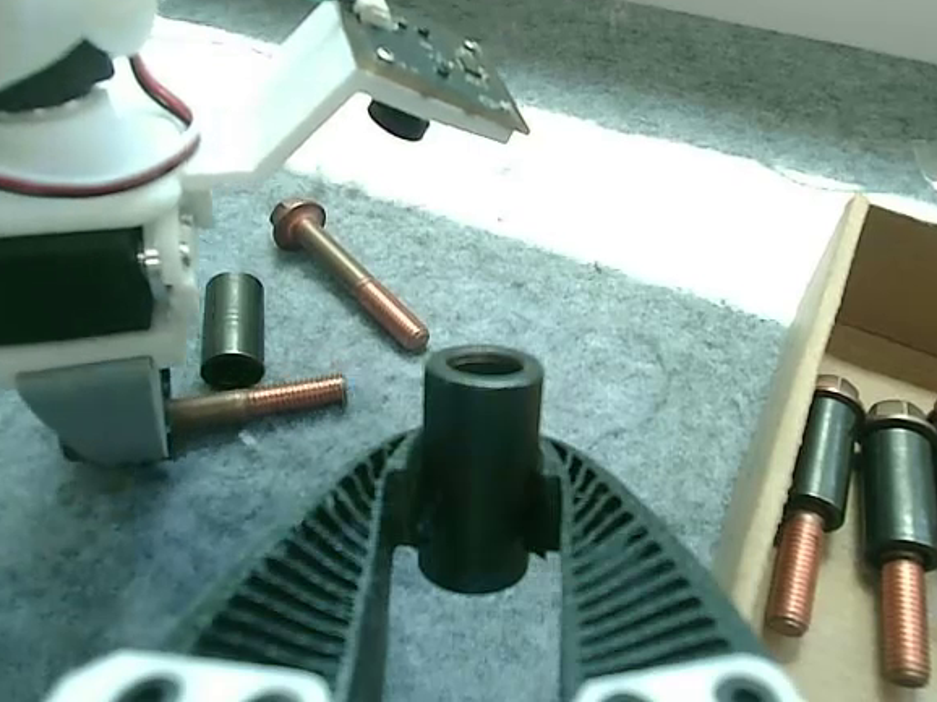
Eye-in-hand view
1. Measure longest side of the black sleeve. Answer in a sentence.
It comes to about 4 centimeters.
2. Please work out how wide the black sleeve is. Tell me briefly.
Around 2 centimeters across.
